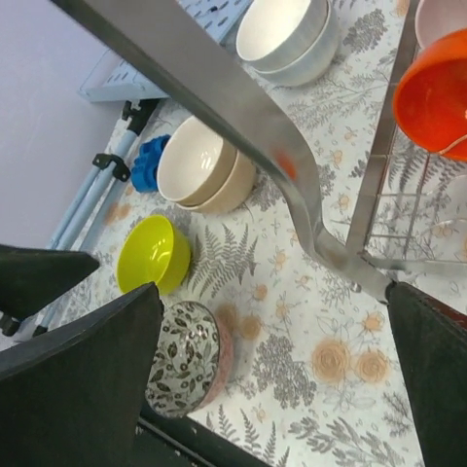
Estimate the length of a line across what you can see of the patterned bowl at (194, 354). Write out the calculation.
True size ≈ 11.3 cm
Opposite edges: (179, 417), (205, 307)
Size in the image = √((205 - 179)² + (417 - 307)²) = 113 px
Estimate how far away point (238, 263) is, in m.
0.505
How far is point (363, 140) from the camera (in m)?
0.456
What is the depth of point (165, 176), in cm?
52.3
